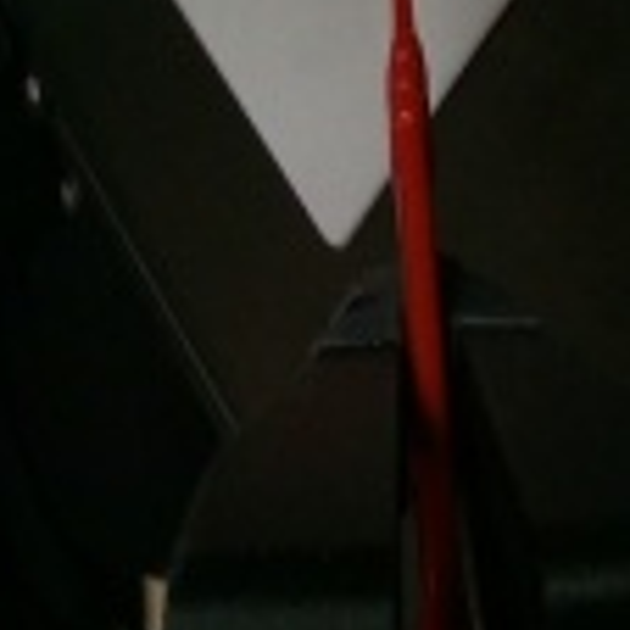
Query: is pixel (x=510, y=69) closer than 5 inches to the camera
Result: No
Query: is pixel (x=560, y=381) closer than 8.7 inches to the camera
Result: Yes
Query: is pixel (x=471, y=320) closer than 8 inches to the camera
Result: Yes
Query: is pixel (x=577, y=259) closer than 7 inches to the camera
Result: No
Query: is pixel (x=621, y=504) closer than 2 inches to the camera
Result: No
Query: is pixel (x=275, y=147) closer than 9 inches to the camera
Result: No
